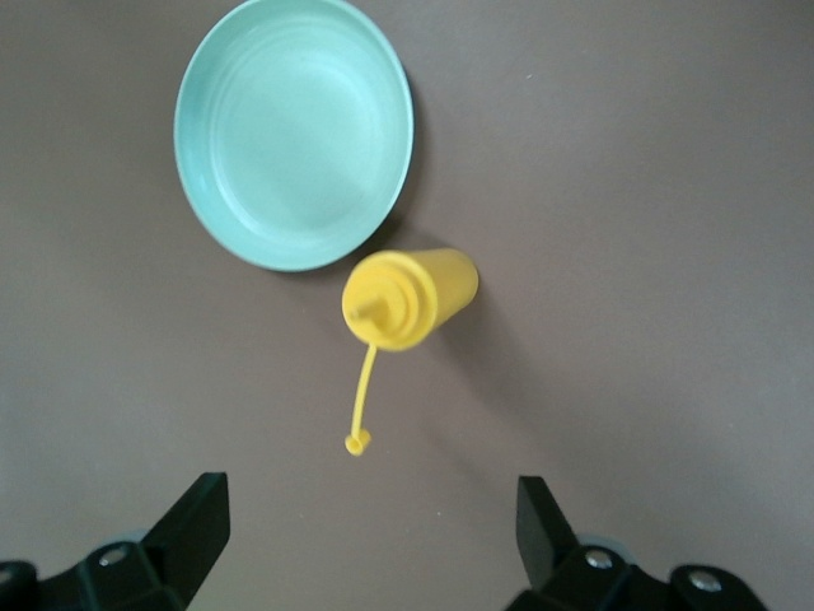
What is the remaining forward travel for the fingers to reach the plate at pixel [295, 107]? Use a full sentence. In the pointing direction, the distance still to close between the jaws and the plate at pixel [295, 107] is 0.238 meters.
Q: Based on the wrist camera image, which vertical direction must the end effector shift to point directly at the plate at pixel [295, 107]? Use a full sentence. For pointing at the plate at pixel [295, 107], the required shift in the wrist image is up.
Before grasping, in my camera's picture, do I need to go up or down to point straight at the yellow squeeze bottle at pixel [400, 295]? Use a full sentence. As shown by the wrist cam, the gripper reaches the yellow squeeze bottle at pixel [400, 295] in aim by moving up.
If the gripper moves 0.04 meters in the direction it points, is it still short of the yellow squeeze bottle at pixel [400, 295], or not? yes
To grab the plate at pixel [295, 107], do I steer left or right? Use a full sentence. To grasp the plate at pixel [295, 107], the jaws have to slide left.
How far laterally do the gripper fingers have to travel to be aligned with the yellow squeeze bottle at pixel [400, 295]? Use a full sentence. The off-center distance of the yellow squeeze bottle at pixel [400, 295] from the gripper centerline is 0.007 meters right.
